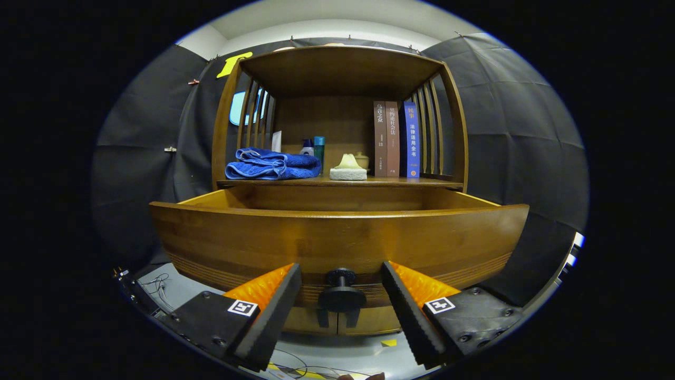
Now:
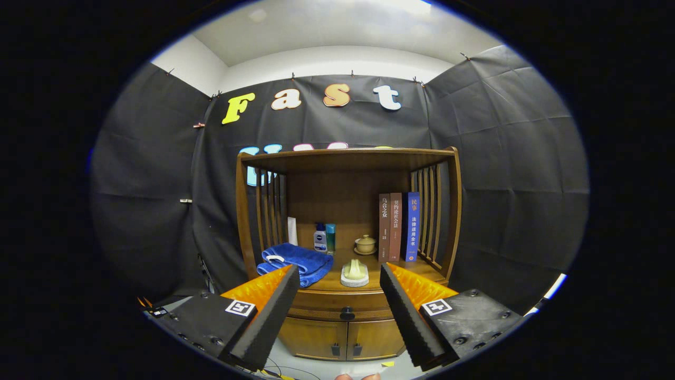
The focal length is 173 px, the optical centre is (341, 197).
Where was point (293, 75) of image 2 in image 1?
[292, 37]
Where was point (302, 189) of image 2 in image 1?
[291, 110]
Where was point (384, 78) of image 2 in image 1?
[380, 42]
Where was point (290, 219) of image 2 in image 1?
[275, 134]
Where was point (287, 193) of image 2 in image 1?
[275, 116]
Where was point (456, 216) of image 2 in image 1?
[458, 109]
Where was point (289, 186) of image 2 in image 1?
[279, 108]
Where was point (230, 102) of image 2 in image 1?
[227, 60]
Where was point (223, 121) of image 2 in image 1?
[218, 75]
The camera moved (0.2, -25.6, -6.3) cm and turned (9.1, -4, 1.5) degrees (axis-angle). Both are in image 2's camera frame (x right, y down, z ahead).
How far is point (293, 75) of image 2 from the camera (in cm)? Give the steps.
Match in image 1: (292, 37)
Lens distortion: too large to triangulate
Estimated depth ≈ 106.2 cm
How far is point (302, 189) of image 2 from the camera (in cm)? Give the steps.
Match in image 1: (291, 110)
Lens distortion: too large to triangulate
Estimated depth ≈ 72.9 cm
